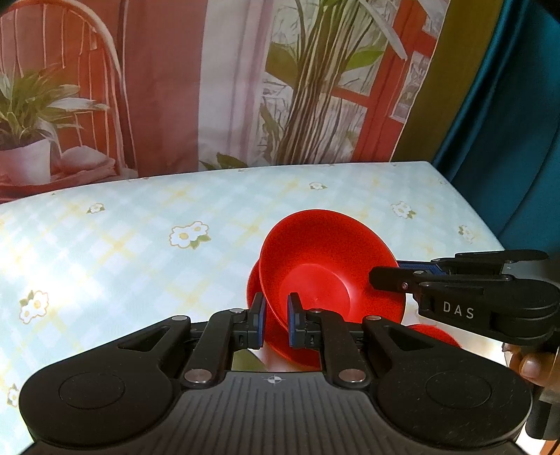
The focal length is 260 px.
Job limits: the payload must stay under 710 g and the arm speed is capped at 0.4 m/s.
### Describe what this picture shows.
A black gripper reaches over a table with a pale flowered cloth, where there are several red items, with plants and a blue-green curtain in the background.

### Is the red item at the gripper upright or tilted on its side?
Tilted on its side

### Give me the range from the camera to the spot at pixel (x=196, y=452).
Roughly 35 millimetres.

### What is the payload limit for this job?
Under 710 g

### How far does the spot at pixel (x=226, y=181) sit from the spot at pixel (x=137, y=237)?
Roughly 141 millimetres.

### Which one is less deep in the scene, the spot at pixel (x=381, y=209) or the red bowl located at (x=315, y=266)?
The red bowl located at (x=315, y=266).

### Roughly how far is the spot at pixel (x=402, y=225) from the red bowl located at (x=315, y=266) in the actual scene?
Roughly 198 millimetres.

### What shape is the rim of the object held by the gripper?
Its rim is round.

